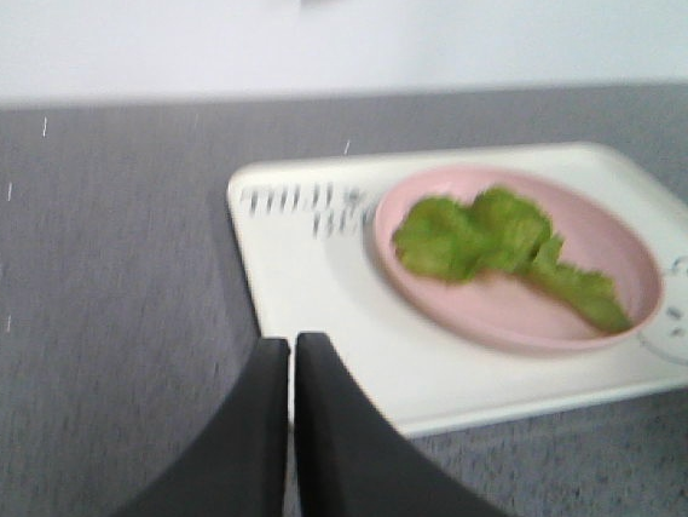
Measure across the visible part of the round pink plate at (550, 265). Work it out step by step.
Real size ≈ 19.3 cm
Endpoints: (375, 236), (662, 284)
Size in the image = √((662 − 375)² + (284 − 236)²) = 291 px
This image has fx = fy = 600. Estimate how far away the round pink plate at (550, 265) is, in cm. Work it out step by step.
Distance = focal length × real size / size in the image = 600 × 19.3 / 291 = 39.8 cm
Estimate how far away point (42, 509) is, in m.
0.280
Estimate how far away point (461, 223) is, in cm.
44.7
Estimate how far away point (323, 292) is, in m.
0.410
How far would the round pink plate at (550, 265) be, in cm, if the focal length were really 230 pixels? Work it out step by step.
Distance = focal length × real size / size in the image = 230 × 19.3 / 291 = 15.3 cm
